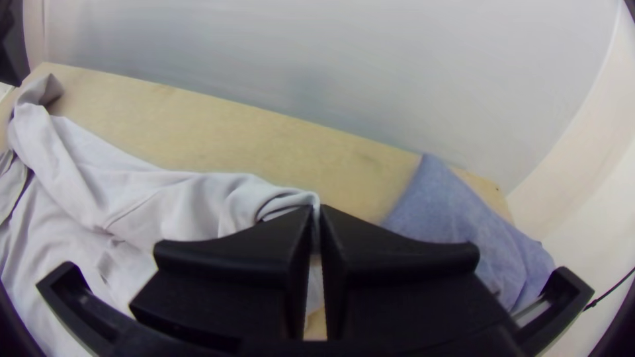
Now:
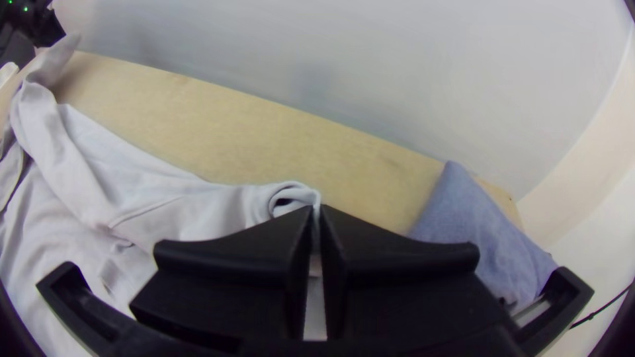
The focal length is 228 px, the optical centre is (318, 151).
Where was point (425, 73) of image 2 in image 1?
[401, 70]
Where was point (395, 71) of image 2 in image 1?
[371, 70]
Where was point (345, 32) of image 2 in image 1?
[320, 35]
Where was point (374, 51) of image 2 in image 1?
[349, 52]
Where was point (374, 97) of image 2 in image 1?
[353, 96]
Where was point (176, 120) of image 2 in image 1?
[163, 128]
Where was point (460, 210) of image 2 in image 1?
[433, 201]
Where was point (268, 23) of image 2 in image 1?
[247, 32]
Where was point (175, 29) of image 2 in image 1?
[161, 41]
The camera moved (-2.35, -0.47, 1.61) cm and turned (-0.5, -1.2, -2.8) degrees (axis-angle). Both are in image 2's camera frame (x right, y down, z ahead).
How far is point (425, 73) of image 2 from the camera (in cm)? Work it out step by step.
In image 1: (401, 70)
Lens distortion: too large to triangulate
Depth ≈ 34.2 cm
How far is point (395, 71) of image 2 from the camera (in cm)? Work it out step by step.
In image 1: (371, 70)
Lens distortion: too large to triangulate
Depth ≈ 35.1 cm
